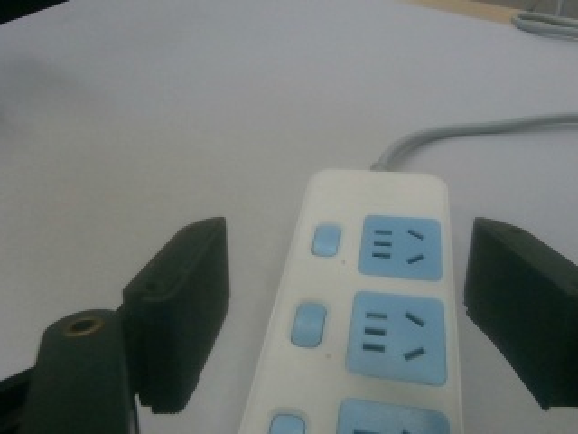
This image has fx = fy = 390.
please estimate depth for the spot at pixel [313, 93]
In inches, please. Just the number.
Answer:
12.3
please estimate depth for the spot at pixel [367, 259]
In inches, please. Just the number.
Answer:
6.5
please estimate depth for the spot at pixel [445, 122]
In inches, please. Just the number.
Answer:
10.6
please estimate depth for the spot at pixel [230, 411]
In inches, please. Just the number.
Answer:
6.3
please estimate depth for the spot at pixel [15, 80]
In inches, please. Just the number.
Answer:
15.2
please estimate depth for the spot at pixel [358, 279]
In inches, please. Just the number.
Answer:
6.3
